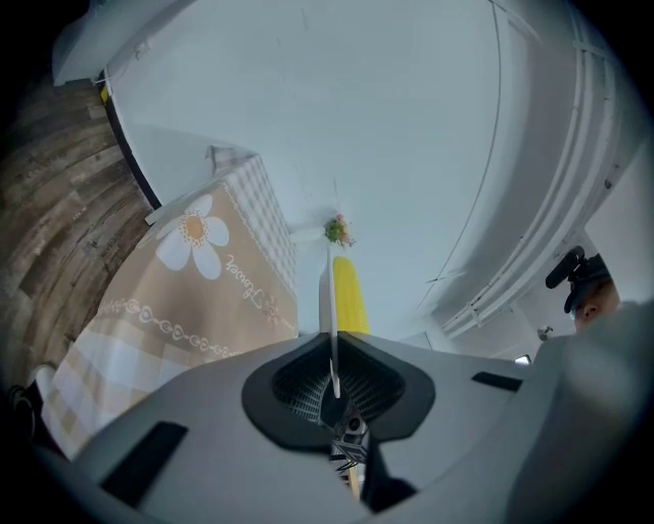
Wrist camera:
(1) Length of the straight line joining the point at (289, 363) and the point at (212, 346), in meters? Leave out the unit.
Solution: 0.223
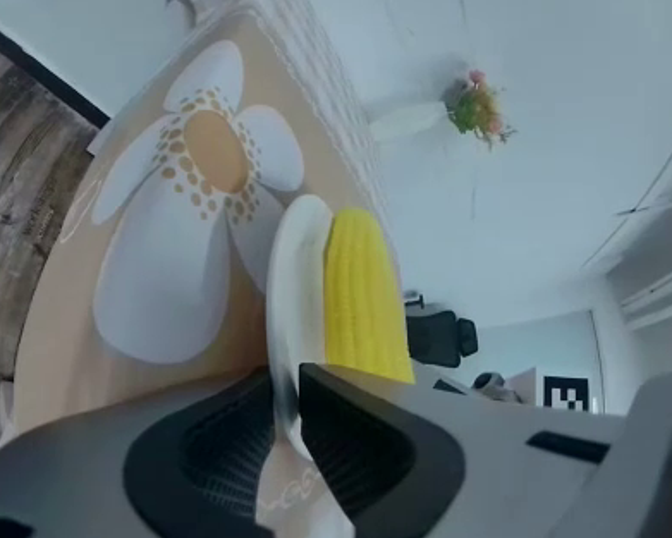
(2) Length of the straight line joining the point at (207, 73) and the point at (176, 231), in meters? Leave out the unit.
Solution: 0.097
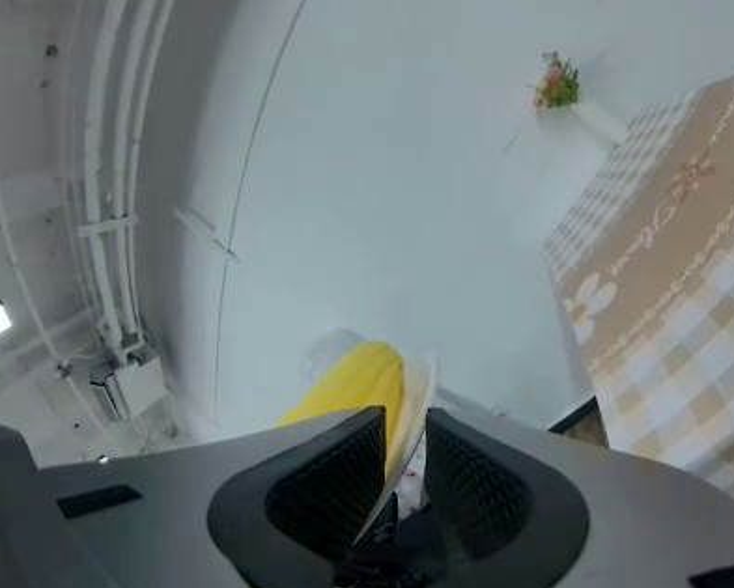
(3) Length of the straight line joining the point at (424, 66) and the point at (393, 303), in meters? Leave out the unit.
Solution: 1.022
